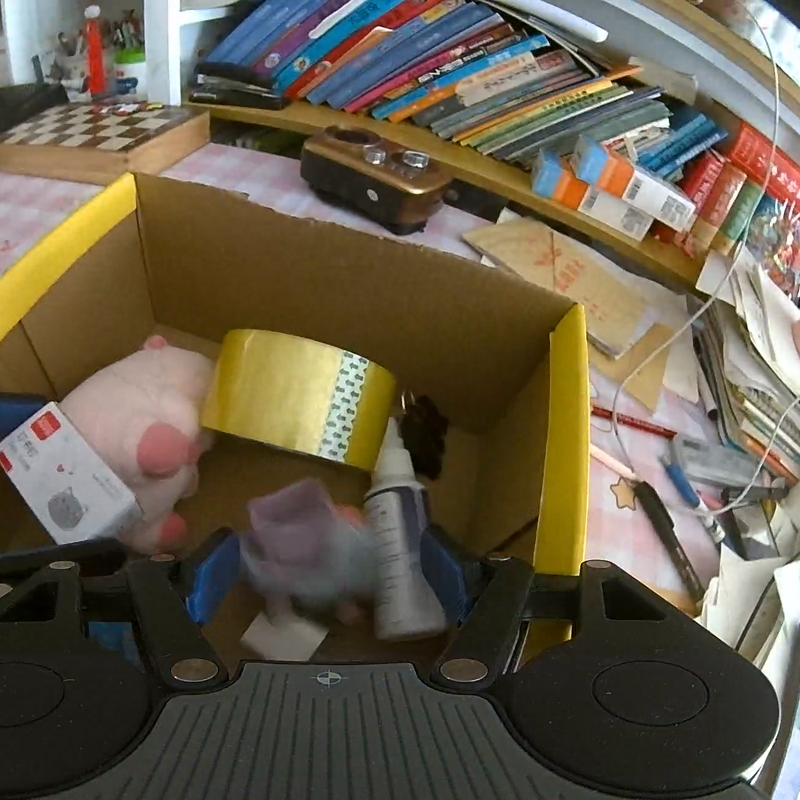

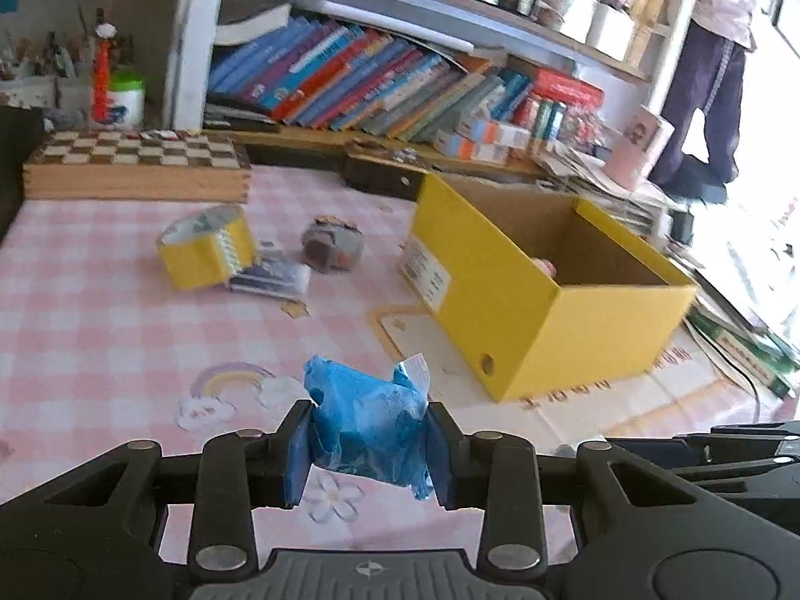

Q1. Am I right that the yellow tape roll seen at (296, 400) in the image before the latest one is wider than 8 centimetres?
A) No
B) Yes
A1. A)

